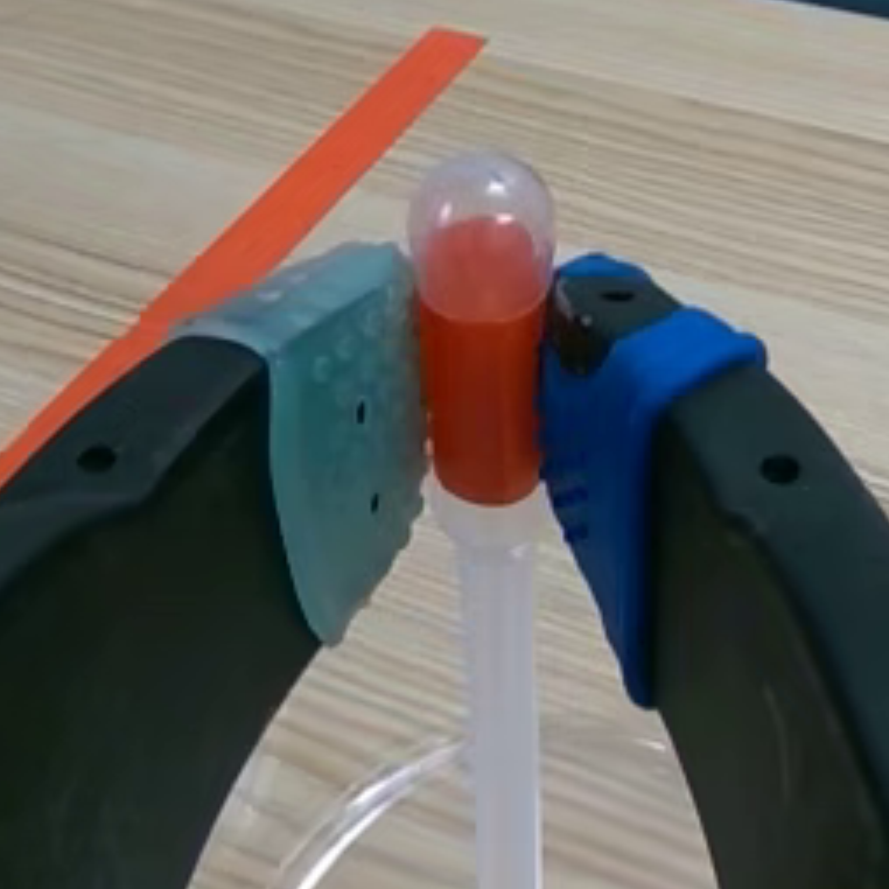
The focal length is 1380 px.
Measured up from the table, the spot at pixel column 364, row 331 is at 142 mm.
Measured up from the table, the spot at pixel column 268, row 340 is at 149 mm.
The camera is 216 mm above the table.
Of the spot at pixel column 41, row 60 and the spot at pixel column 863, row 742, the spot at pixel column 41, row 60 is lower.
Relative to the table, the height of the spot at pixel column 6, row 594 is 157 mm.
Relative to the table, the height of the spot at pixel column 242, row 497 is 144 mm.
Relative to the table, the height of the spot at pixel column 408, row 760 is 0 mm.
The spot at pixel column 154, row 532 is 150 mm above the table.
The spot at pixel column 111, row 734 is 143 mm above the table.
